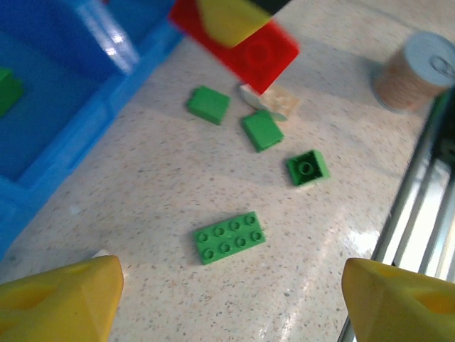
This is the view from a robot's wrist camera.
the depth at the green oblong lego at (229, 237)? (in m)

about 0.261 meters

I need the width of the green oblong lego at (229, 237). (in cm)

about 3.2 centimeters

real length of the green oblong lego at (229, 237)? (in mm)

about 63 millimeters

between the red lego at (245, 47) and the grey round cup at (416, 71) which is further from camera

the grey round cup

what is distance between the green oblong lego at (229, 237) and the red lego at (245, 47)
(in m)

about 0.173 meters

